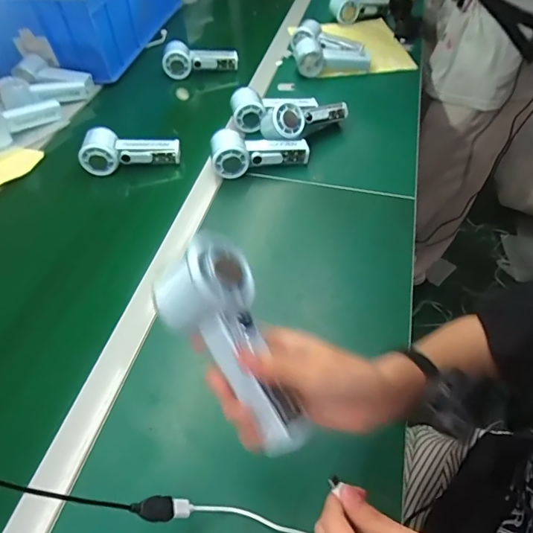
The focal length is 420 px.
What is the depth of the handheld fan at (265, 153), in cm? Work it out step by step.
Edge pixels: (210, 153), (309, 153)
Actual span: about 15.5 cm
Span in the image = 309 - 210 = 99 px
Distance = focal length * actual span / span in the image = 420 * 15.5 / 99 = 65.8 cm
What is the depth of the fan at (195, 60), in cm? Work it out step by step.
Edge pixels: (162, 55), (237, 68)
Actual span: about 16.1 cm
Span in the image = sqrt((237 - 162)^2 + (68 - 55)^2) = 76 px
Distance = focal length * actual span / span in the image = 420 * 16.1 / 76 = 89.0 cm
